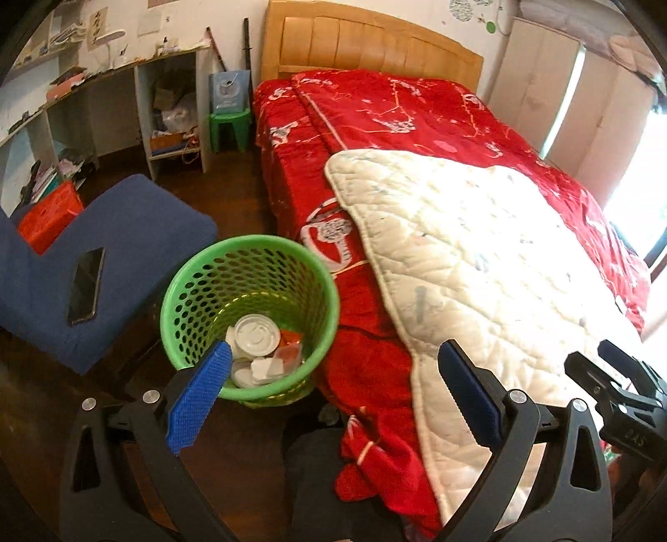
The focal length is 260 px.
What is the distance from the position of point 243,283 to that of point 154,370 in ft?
1.636

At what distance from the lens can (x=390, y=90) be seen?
1166 millimetres

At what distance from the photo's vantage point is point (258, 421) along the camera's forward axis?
0.607 metres

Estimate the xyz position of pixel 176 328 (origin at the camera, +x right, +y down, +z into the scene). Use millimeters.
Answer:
(-241, 90, 329)

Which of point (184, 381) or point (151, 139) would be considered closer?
point (184, 381)

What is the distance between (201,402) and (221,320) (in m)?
0.454

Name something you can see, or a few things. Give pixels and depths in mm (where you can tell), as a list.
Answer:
- black phone (86,285)
- green mesh basket (250,241)
- red-orange wrapper (289,339): 499 mm
- blue chair (137,224): 419 mm
- green stool (241,128): 1379 mm
- red crate (50,217)

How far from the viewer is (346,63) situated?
4.245 feet

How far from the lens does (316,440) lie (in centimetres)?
27.0

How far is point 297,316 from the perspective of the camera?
53.8 centimetres

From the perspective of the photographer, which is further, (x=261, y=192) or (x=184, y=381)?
(x=261, y=192)

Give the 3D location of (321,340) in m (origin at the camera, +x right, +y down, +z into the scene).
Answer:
(-0.017, 0.092, 0.322)

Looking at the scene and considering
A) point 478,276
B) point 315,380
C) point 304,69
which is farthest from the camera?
point 304,69

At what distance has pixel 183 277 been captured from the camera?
1.200 ft

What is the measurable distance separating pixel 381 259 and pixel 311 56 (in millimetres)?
1599

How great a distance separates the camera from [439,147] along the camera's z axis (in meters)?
0.716

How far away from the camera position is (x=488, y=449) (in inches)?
7.45

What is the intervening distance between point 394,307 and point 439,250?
0.106 m
